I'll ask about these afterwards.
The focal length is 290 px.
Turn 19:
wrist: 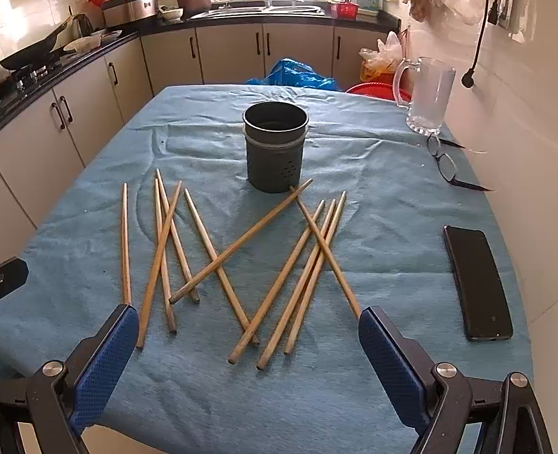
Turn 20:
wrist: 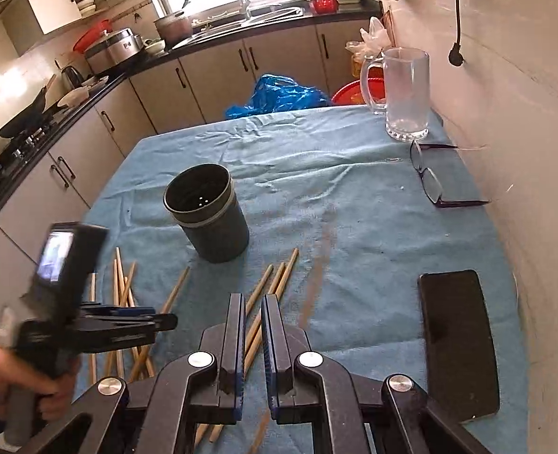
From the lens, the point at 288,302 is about 310 mm away.
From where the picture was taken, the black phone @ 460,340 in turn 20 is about 230 mm away.
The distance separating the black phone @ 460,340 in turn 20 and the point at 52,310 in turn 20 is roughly 352 mm.
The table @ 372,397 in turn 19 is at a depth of 220 mm.
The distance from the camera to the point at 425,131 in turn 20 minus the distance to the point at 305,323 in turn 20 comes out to 156 mm.
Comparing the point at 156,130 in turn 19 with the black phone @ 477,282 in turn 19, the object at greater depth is the point at 156,130 in turn 19.
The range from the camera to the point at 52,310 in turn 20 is 155 mm.
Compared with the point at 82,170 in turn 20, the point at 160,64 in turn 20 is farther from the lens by 231 mm.
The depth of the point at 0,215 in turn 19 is 641 mm.
